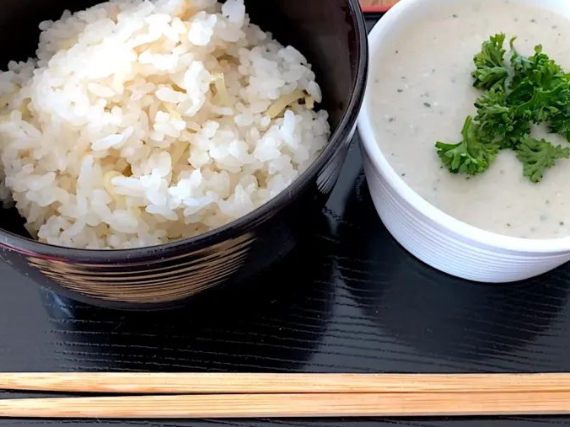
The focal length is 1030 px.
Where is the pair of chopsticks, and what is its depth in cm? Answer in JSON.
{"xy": [339, 395], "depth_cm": 30.1}
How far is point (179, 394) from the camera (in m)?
0.301
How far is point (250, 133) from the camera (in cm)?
31.1
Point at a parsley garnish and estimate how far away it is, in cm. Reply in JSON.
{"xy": [518, 110], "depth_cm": 31.4}
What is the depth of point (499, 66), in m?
0.327
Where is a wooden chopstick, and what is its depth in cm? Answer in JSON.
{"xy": [328, 402], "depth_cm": 30.0}
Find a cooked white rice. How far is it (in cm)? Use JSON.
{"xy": [147, 121], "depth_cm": 30.5}
